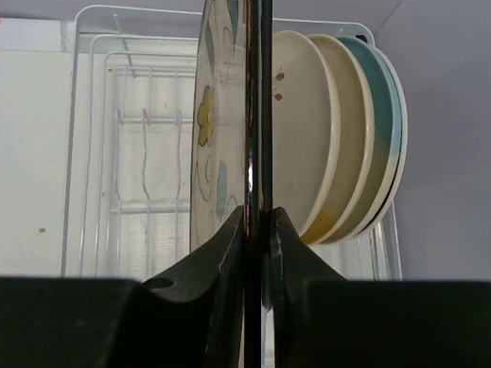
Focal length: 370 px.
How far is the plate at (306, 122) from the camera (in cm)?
31.1
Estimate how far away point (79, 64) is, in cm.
45.7
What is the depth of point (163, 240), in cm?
43.5
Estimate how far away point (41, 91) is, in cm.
44.1
